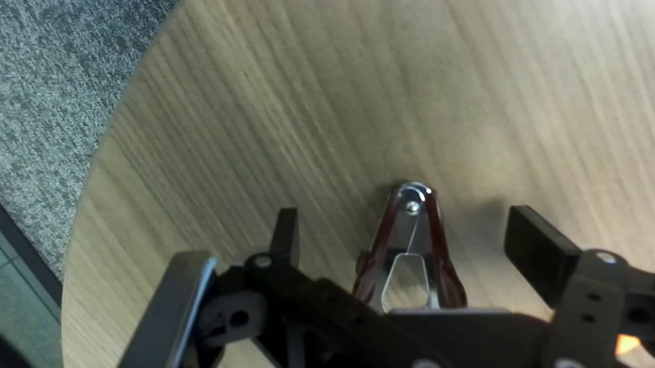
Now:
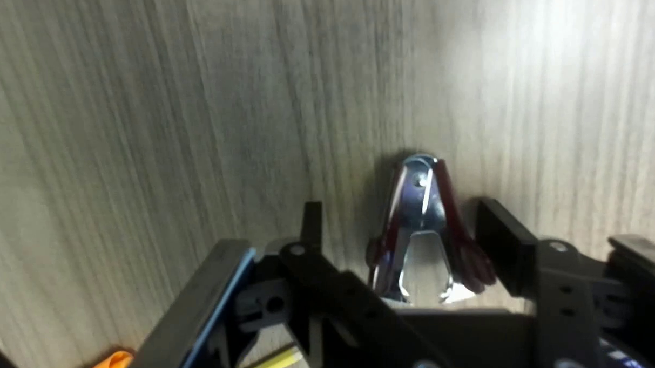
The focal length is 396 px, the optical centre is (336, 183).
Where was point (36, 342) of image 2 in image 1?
hidden
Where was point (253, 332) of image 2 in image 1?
on the gripper
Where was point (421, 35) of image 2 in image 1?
out of view
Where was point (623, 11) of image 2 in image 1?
out of view
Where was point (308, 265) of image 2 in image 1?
on the gripper
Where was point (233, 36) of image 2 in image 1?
out of view
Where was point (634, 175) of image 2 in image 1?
out of view
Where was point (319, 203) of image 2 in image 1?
on the gripper
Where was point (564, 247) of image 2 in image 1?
on the gripper
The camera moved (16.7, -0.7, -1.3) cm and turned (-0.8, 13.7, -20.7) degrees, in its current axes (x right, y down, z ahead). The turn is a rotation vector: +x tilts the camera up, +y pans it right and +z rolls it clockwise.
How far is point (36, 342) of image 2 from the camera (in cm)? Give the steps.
Same point in image 1: hidden, so can't triangulate
Depth ≈ 22.0 cm
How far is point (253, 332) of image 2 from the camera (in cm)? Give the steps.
Same point in image 1: it moves with the camera, so can't triangulate
Depth ≈ 11.8 cm
